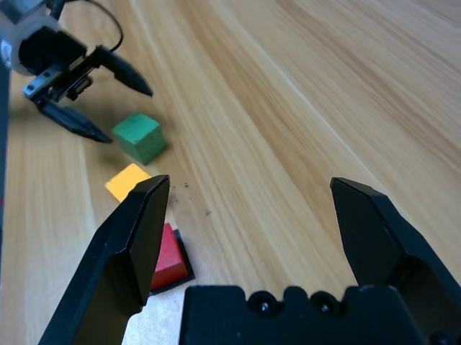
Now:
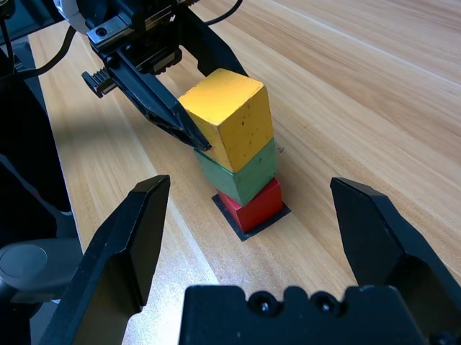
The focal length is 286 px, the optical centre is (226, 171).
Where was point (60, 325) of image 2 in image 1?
on the gripper
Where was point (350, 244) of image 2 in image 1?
on the gripper
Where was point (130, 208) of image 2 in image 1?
on the gripper
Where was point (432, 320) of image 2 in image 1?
on the gripper
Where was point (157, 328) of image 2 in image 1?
out of view
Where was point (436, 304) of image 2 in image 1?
on the gripper
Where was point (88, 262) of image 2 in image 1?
on the gripper
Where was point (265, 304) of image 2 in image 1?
on the gripper
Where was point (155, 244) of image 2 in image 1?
on the gripper
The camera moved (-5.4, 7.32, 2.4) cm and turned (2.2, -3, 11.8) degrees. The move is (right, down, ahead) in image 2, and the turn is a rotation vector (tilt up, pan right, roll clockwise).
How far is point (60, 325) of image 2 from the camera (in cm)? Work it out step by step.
In image 1: it moves with the camera, so can't triangulate
Depth by eye ~ 6.2 cm
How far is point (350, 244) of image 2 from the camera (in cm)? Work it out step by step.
In image 1: it moves with the camera, so can't triangulate
Depth by eye ~ 11.1 cm
